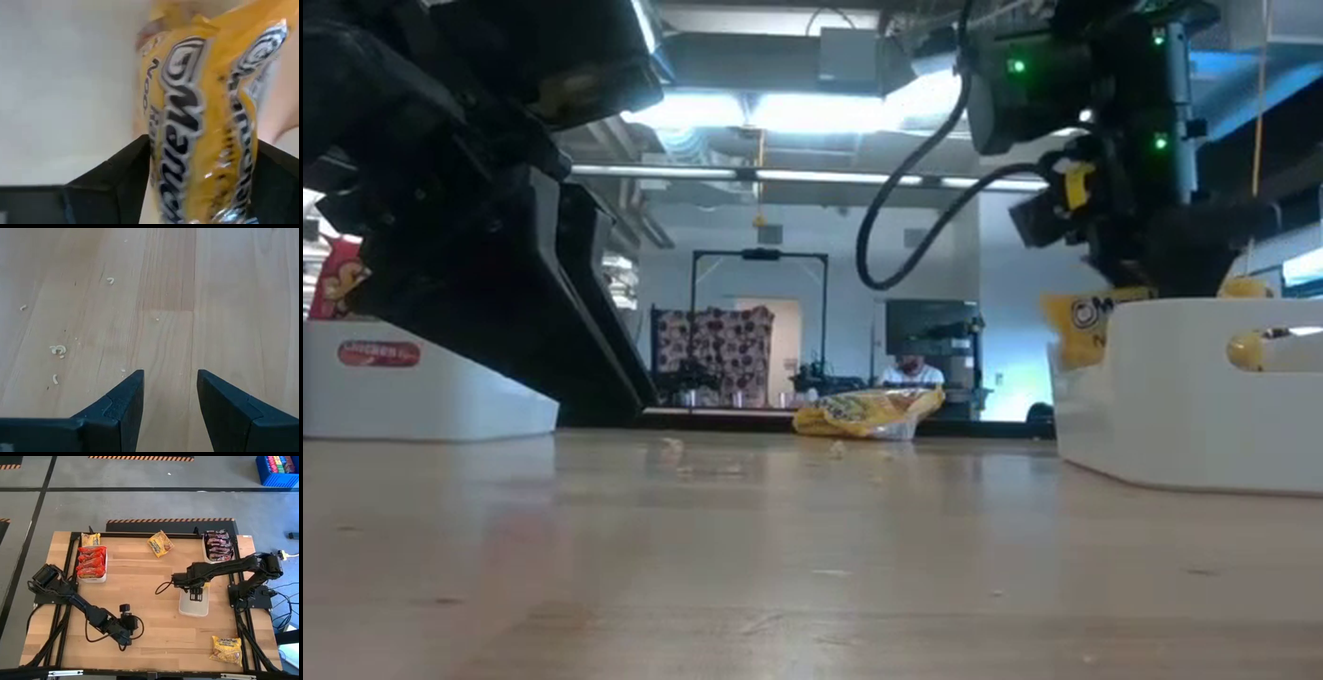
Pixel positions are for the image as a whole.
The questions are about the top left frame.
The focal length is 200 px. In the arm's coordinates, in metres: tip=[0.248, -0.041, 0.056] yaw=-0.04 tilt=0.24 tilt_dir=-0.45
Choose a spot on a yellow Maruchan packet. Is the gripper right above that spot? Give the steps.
Yellow Maruchan packet: pixel (212, 112)
Where the gripper would land: (191, 146)
Gap right in the image ≈ -0.003 m
Gap up in the image ≈ 0.034 m
Image right, in the arm's axes = (cos(yaw), sin(yaw)) = (cos(-0.04), sin(-0.04)) = (0.999, -0.040)
Image up, in the arm's axes = (-sin(yaw), cos(yaw)) = (0.040, 0.999)
Move = gap right × image right + gap up × image up = -0.003 × (0.999, -0.040) + 0.034 × (0.040, 0.999) = (-0.002, 0.034) m
Goal = tip + move = (0.248, -0.041) + (-0.002, 0.034) = (0.246, -0.007) m
Distance to move = √((-0.002)² + 0.034²) = 0.034 m
Lined up (within 0.02 m)? 0.034 ≥ 0.02, so no
